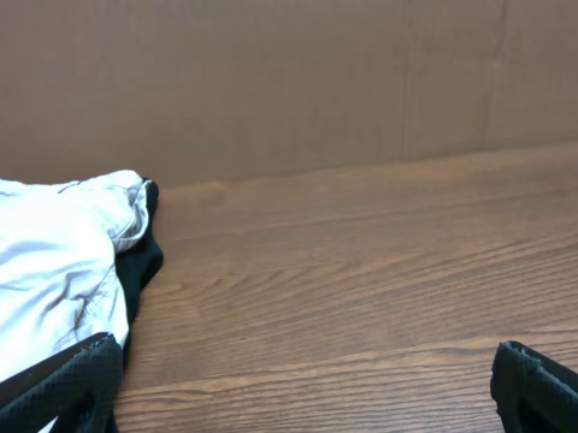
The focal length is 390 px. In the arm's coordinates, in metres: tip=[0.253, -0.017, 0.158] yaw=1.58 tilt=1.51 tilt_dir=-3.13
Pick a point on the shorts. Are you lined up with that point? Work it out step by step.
Shorts: pixel (6, 277)
Spot straight below the gripper: below the image
Gap right in the image ≈ -0.232 m
Gap up in the image ≈ 0.164 m
Image right, in the arm's axes = (cos(yaw), sin(yaw)) = (cos(1.58), sin(1.58)) = (-0.009, 1.000)
Image up, in the arm's axes = (-sin(yaw), cos(yaw)) = (-1.000, -0.009)
Move = gap right × image right + gap up × image up = -0.232 × (-0.009, 1.000) + 0.164 × (-1.000, -0.009) = (-0.162, -0.233) m
Target = tip + move = (0.253, -0.017) + (-0.162, -0.233) = (0.091, -0.250) m
Length of the move = √((-0.162)² + (-0.233)²) = 0.284 m
Lined up (within 0.02 m)? 0.284 ≥ 0.02, so no
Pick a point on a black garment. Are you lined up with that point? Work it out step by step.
Black garment: pixel (140, 260)
Spot straight below the gripper: below the image
Gap right in the image ≈ -0.181 m
Gap up in the image ≈ 0.258 m
Image right, in the arm's axes = (cos(yaw), sin(yaw)) = (cos(1.58), sin(1.58)) = (-0.009, 1.000)
Image up, in the arm's axes = (-sin(yaw), cos(yaw)) = (-1.000, -0.009)
Move = gap right × image right + gap up × image up = -0.181 × (-0.009, 1.000) + 0.258 × (-1.000, -0.009) = (-0.256, -0.183) m
Target = tip + move = (0.253, -0.017) + (-0.256, -0.183) = (-0.003, -0.200) m
Length of the move = √((-0.256)² + (-0.183)²) = 0.315 m
Lined up (within 0.02 m)? 0.315 ≥ 0.02, so no
